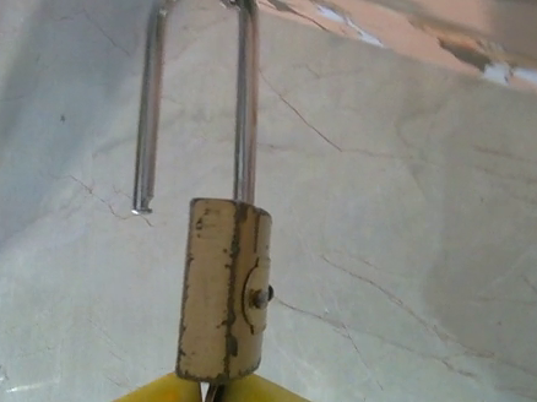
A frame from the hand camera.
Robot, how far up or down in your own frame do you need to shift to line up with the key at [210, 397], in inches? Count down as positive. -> -0.4
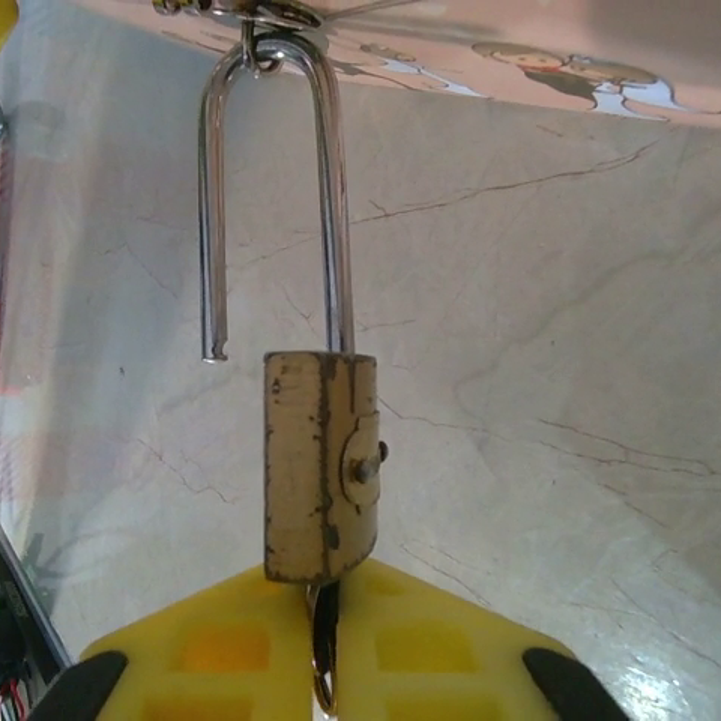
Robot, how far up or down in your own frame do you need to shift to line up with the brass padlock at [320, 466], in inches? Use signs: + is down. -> -1.2
